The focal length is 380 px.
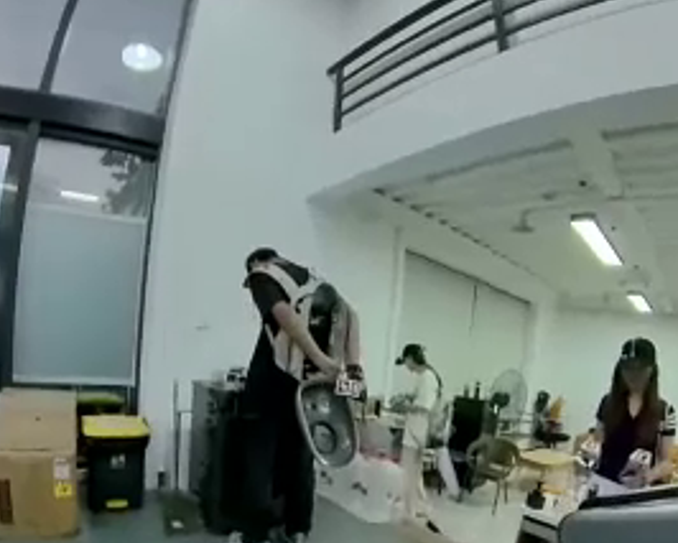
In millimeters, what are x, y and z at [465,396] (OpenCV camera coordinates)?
(1434, 1312, 4077)

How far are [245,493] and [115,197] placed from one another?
223.2cm

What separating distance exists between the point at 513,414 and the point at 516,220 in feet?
8.546

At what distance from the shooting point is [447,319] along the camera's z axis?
445.7 cm

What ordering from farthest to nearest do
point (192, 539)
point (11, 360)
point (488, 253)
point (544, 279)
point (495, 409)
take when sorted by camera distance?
1. point (544, 279)
2. point (488, 253)
3. point (495, 409)
4. point (11, 360)
5. point (192, 539)

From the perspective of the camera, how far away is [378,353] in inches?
141.94

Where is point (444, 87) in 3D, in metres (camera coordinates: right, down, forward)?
(0.638, -1.126, 2.389)

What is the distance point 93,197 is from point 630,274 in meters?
5.736

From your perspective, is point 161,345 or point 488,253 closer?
point 161,345

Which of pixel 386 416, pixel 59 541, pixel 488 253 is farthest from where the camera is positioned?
pixel 488 253

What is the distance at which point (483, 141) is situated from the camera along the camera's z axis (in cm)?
225.5

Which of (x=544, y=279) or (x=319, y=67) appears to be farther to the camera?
(x=544, y=279)

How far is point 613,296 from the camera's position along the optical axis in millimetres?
5440

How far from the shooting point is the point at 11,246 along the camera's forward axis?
6.770ft

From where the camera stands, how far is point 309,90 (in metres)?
3.414

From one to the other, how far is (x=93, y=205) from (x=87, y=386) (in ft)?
4.223

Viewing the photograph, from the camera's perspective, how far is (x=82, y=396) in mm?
2216

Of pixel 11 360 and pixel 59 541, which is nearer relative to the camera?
pixel 59 541

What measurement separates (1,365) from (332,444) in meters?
2.188

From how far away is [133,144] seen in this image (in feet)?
8.858

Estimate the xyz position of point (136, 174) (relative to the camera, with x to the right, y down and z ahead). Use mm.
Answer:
(-1439, -784, 2696)

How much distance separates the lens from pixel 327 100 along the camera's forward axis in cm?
352.6

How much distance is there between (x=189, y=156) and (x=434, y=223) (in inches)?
103.63
